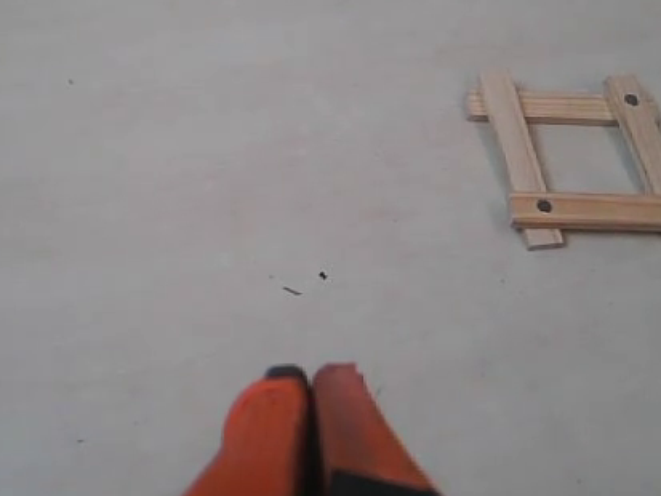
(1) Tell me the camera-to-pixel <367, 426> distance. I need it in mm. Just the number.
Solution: 97
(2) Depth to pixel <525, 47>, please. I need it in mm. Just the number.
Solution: 482
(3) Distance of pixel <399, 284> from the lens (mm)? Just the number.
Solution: 385
